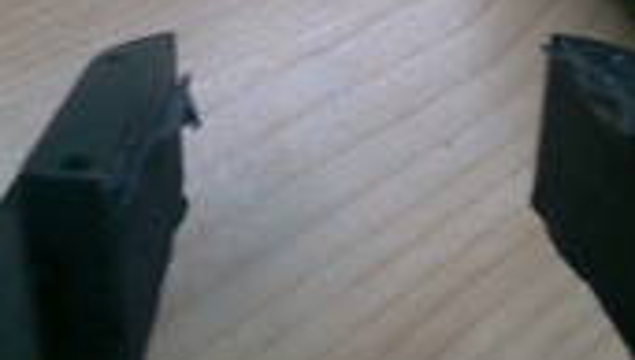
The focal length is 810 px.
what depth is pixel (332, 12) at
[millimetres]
151 millimeters.
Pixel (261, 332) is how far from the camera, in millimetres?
130 millimeters.
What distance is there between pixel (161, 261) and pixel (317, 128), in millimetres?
61 millimeters.
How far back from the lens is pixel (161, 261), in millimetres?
87 millimeters.
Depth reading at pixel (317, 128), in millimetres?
143 millimeters.
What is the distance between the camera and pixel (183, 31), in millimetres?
143 millimeters.
